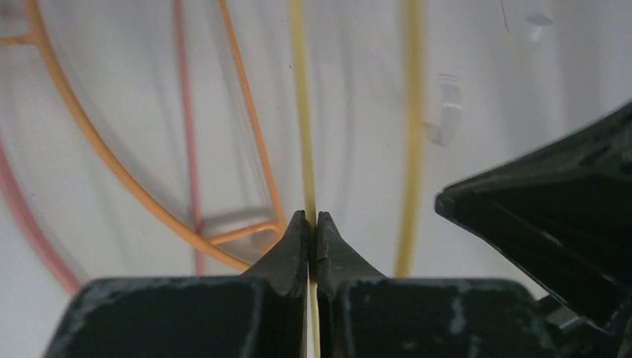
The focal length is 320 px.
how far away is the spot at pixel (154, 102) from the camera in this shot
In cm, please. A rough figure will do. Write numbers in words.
Twenty-two centimetres.
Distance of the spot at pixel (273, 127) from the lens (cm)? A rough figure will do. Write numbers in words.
Twenty-five centimetres.
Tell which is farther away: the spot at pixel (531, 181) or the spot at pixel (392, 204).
The spot at pixel (392, 204).
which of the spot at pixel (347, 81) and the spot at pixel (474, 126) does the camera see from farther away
The spot at pixel (474, 126).
